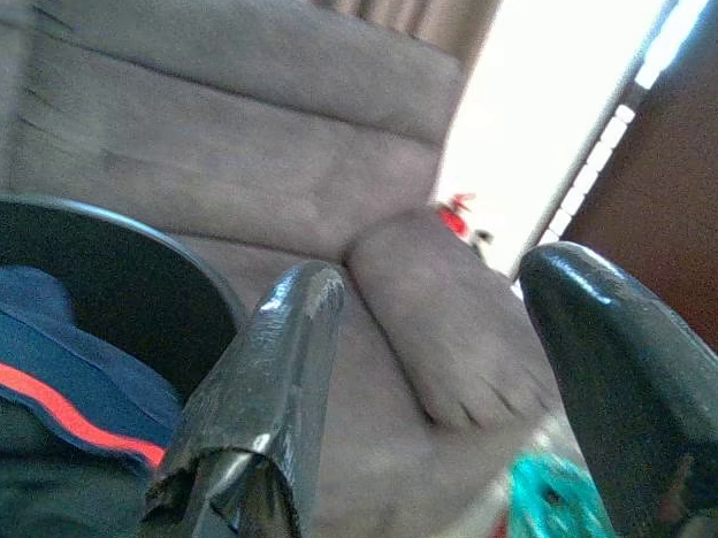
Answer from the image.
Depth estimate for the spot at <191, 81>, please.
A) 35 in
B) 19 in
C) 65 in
A
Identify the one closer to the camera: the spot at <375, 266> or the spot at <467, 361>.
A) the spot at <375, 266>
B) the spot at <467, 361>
B
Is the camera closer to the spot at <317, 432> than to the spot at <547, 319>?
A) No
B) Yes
B
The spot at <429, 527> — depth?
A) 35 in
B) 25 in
A
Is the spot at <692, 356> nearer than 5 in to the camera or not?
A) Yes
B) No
A
